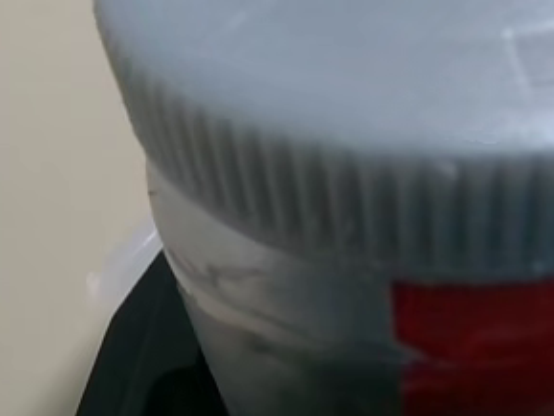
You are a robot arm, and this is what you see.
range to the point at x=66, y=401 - 8.6 inches
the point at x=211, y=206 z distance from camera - 2.5 inches
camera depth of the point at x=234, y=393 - 3.2 inches
